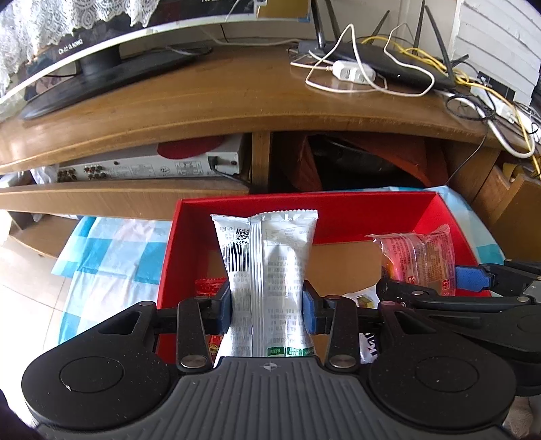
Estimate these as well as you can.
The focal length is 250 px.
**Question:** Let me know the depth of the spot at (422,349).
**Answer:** Somewhere near 5.8 cm.

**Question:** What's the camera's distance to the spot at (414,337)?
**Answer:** Roughly 6.4 cm.

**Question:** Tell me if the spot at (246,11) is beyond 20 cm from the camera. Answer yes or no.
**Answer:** yes

